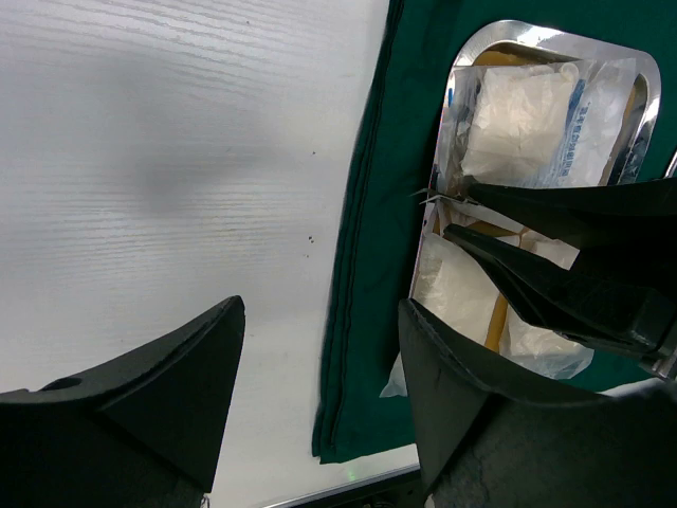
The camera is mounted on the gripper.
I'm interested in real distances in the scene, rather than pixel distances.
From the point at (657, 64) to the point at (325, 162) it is 24.3cm.
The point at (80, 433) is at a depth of 5.5cm.
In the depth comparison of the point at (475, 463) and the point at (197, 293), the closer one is the point at (475, 463).
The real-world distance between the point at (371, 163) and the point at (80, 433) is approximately 20.6cm.
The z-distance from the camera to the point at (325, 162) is 23.4cm.
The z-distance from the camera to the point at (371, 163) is 23.8cm.
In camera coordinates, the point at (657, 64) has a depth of 28.1cm.
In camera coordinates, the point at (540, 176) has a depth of 27.4cm.
